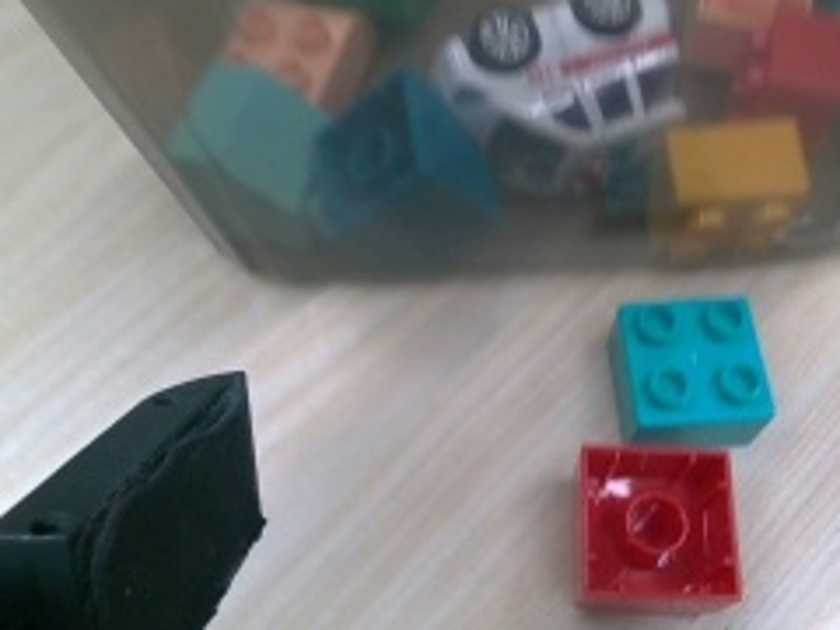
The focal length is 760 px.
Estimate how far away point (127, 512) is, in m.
0.067
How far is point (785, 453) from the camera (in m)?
0.186
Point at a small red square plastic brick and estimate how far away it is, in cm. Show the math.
Pixel: (659, 526)
Endpoints: (582, 526), (736, 526)
Size in pixels = 736 - 582 = 154 px
Physical size ≈ 3.2 cm
Depth = focal length × physical size / size in pixels = 760 × 3.2 / 154 = 15.8 cm
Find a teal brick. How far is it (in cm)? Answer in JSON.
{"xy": [694, 369], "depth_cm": 17.5}
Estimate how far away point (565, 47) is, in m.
0.127
